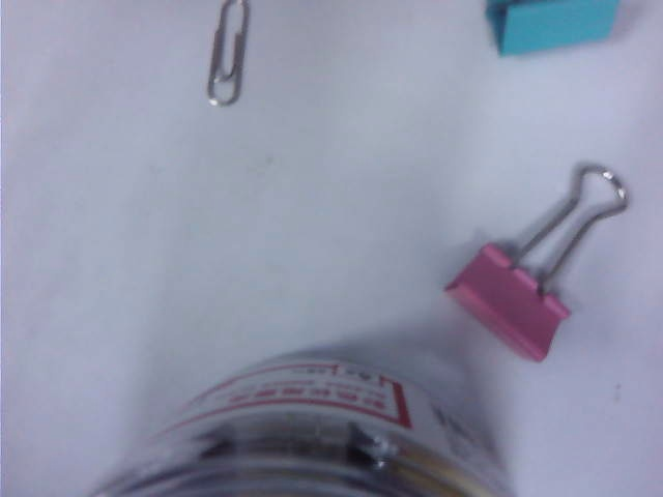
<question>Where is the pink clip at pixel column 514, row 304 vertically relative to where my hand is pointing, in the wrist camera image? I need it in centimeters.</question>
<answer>Up 1.1 cm.</answer>
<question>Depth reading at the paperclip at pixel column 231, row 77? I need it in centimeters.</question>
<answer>12.4 cm.</answer>
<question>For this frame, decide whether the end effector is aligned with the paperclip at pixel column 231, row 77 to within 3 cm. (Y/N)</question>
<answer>N.</answer>
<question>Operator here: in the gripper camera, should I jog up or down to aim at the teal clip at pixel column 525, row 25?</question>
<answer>Up.</answer>
